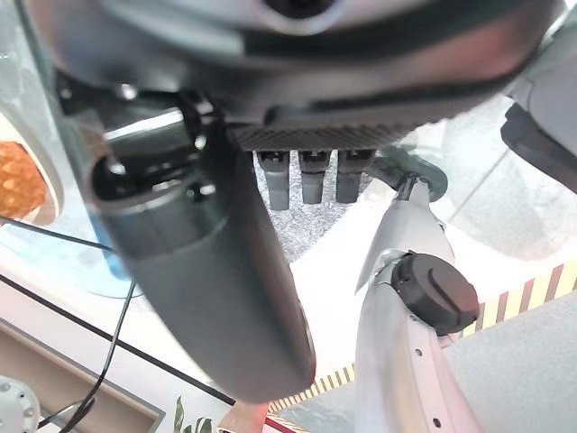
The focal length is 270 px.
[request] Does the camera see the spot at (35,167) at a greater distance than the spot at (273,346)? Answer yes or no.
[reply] Yes
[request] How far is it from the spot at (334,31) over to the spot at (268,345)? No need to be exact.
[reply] 7cm
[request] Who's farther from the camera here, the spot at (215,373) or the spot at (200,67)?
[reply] The spot at (215,373)
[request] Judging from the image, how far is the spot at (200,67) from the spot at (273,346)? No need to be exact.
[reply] 7cm
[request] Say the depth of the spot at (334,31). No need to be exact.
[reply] 4cm
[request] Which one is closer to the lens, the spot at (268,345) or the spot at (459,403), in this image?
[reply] The spot at (268,345)
